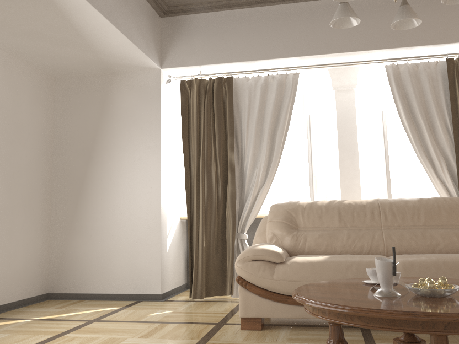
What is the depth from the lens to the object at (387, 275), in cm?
218.1
